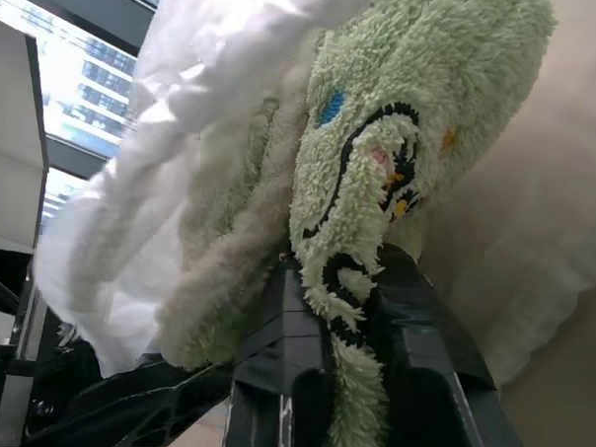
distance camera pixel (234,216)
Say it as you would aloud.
eighty-four millimetres
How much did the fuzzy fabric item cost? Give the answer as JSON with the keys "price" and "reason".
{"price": null, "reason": "The photo shows no price, so I can't tell what it cost."}
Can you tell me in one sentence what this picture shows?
A close-up from a gripper's camera shows black jaws at a fuzzy pale green cloth with a stitched design, with crumpled white material around it and a window looking out on a building at the upper left.
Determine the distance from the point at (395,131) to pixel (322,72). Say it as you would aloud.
twenty millimetres
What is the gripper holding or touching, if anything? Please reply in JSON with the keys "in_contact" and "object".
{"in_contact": true, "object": "fuzzy pale green cloth with a stitched design"}
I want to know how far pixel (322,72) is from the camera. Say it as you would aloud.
seventy-four millimetres
